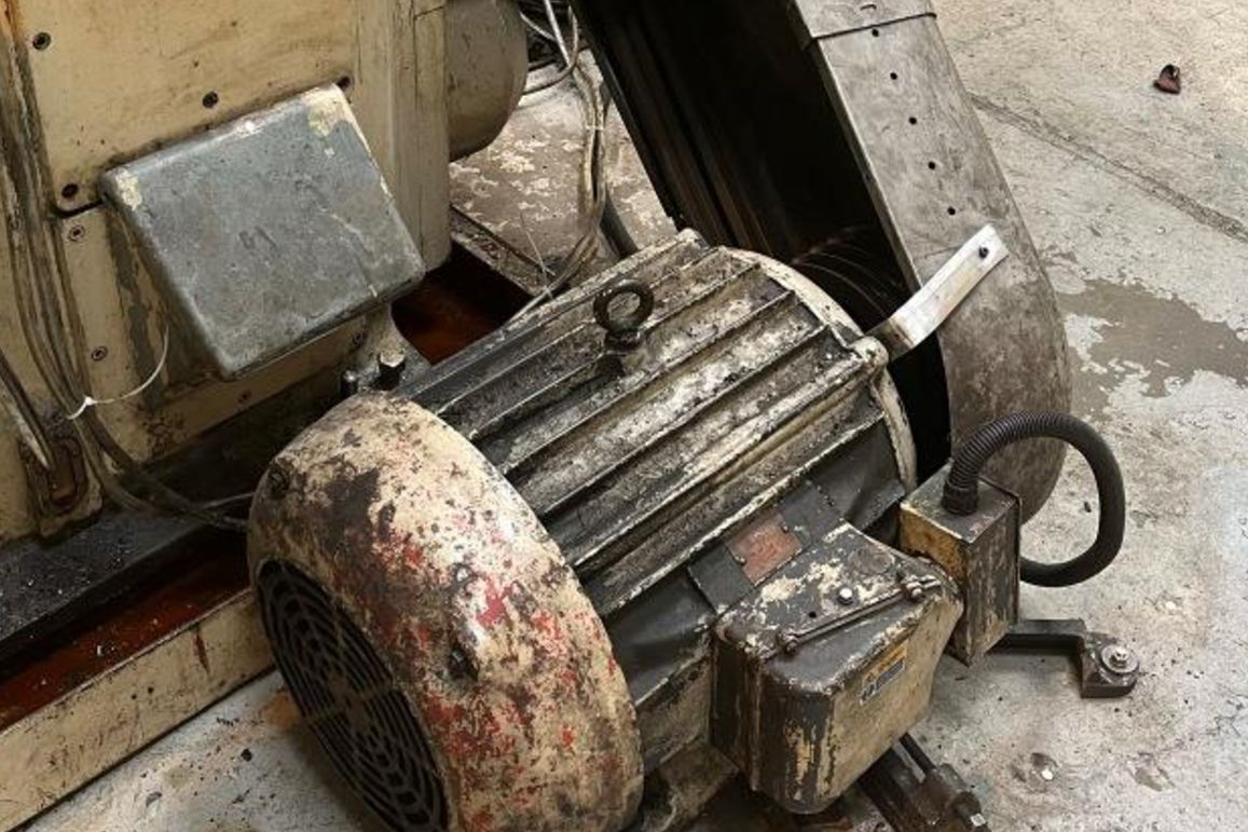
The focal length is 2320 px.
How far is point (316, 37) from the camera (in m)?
1.476
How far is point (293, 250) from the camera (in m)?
1.432
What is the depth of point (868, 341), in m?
1.554
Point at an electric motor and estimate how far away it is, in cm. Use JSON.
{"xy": [604, 563], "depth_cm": 142.2}
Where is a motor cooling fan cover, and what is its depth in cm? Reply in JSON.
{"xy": [443, 644], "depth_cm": 132.8}
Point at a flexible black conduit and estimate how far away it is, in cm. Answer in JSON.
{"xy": [1089, 453], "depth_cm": 153.2}
